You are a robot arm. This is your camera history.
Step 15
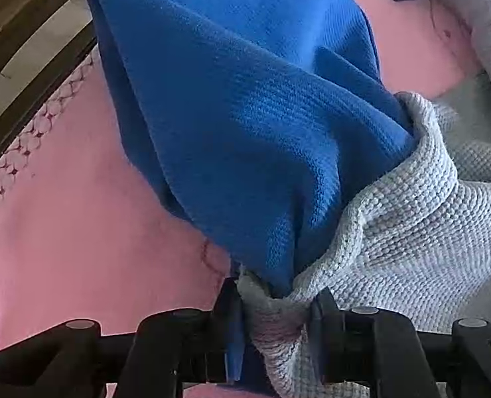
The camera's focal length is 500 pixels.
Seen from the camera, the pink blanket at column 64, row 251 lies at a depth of 7.5 inches.
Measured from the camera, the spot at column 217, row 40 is 5.4 inches away.
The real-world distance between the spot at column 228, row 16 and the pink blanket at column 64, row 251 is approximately 4.4 inches.
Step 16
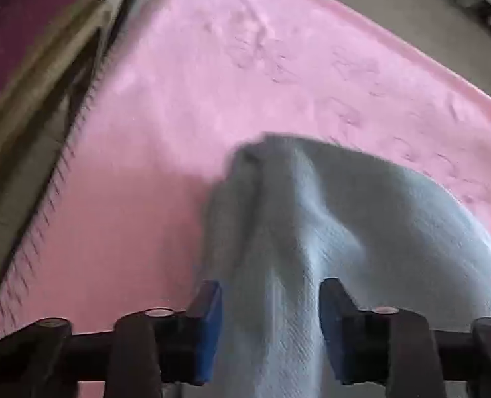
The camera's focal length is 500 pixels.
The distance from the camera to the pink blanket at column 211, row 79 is 14.4 inches.
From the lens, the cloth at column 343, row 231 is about 8.8 inches away.
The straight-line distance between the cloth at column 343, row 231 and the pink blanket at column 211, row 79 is 7.6 inches.
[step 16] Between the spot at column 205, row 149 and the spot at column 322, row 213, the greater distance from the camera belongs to the spot at column 205, row 149.
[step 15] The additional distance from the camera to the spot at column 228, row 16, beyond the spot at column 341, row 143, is 1.1 inches.
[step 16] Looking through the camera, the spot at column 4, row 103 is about 9.7 inches away.
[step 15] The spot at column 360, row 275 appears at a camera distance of 6.5 inches.
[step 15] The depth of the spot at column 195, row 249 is 8.1 inches.
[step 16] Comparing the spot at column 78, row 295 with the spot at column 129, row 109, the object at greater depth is the spot at column 129, row 109.
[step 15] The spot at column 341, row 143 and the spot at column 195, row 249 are 3.4 inches apart.
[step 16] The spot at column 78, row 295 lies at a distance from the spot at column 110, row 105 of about 5.2 inches.
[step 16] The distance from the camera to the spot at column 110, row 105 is 12.1 inches.
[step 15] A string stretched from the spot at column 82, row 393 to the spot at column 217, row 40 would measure 4.0 inches.
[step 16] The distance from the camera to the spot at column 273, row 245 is 8.2 inches.
